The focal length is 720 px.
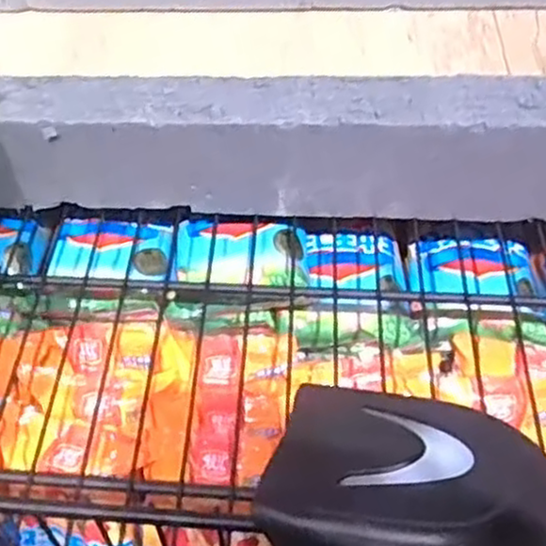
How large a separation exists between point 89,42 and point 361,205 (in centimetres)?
23.6

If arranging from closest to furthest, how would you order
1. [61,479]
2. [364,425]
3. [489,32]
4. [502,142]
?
[364,425] → [61,479] → [502,142] → [489,32]

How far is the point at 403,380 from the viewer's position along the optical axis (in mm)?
562

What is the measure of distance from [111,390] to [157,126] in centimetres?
21.3

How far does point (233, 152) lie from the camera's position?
19.33 inches

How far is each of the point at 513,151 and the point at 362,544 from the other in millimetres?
323

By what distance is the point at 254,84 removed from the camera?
48.3 cm

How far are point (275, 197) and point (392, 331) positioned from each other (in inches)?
5.38

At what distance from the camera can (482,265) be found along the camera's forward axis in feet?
1.914

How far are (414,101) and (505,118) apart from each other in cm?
5.8

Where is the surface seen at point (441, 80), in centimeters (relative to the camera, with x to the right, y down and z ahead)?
(11.3, -12.9, 48.1)

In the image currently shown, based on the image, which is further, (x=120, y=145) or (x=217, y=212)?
(x=217, y=212)

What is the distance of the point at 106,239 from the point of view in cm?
58.7

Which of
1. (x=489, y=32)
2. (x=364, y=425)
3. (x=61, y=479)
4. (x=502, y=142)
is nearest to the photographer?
(x=364, y=425)

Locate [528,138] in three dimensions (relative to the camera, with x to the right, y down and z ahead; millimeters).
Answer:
(163, -86, 464)

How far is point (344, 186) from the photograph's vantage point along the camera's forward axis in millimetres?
521

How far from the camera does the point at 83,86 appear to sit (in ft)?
1.608

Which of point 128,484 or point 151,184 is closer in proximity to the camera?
point 128,484

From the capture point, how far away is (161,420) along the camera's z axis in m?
0.538

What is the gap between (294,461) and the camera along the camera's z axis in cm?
24.5

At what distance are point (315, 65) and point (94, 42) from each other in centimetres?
16.5

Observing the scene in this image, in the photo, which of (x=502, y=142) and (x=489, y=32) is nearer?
(x=502, y=142)

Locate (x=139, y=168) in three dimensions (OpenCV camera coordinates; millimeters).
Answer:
(-96, -75, 510)
